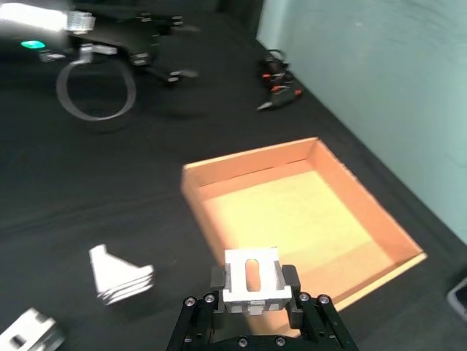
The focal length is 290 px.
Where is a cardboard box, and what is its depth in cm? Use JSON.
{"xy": [287, 197], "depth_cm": 37.9}
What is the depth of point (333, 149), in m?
0.471
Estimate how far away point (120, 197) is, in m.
0.324
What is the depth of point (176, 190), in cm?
34.7
